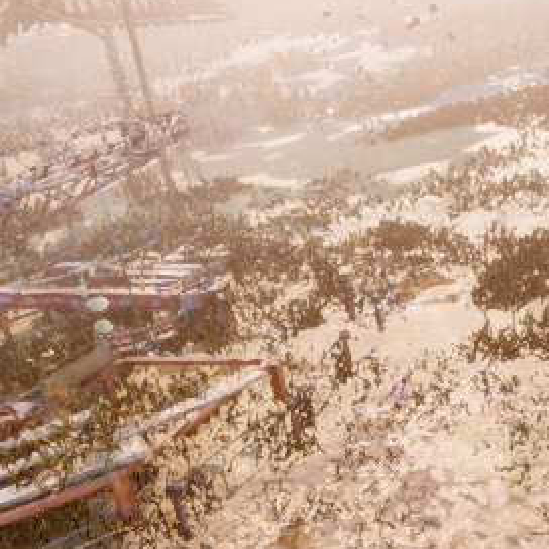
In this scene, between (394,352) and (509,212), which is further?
(509,212)

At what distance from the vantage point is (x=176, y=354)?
11.9 metres

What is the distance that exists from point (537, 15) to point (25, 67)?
4418 centimetres

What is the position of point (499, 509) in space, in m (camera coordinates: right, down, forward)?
(2.22, 2.39, 6.51)

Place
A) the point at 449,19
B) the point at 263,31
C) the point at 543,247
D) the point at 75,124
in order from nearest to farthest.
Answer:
the point at 543,247 → the point at 75,124 → the point at 449,19 → the point at 263,31

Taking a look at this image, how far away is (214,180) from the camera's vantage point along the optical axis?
77.3 ft

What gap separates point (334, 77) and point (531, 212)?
100 ft

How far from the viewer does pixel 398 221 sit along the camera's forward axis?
16.4m

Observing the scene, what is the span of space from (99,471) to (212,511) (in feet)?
4.60

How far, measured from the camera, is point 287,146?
1211 inches

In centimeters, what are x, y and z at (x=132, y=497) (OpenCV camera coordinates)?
(-168, 264, 716)

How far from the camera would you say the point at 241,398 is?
31.9 feet

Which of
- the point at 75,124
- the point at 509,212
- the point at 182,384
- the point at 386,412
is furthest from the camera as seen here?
the point at 75,124

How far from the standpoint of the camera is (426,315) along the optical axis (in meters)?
11.4

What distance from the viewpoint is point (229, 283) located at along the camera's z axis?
1494cm

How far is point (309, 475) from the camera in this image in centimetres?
753

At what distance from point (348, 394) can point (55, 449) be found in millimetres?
4197

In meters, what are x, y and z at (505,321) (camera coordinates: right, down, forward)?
(3.54, 0.84, 10.64)

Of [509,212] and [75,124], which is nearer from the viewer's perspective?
[509,212]

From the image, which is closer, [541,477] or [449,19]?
[541,477]

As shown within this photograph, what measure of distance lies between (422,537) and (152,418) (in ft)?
11.8

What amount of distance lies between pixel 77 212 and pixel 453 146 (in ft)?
44.6

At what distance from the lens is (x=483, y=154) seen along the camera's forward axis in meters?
20.0
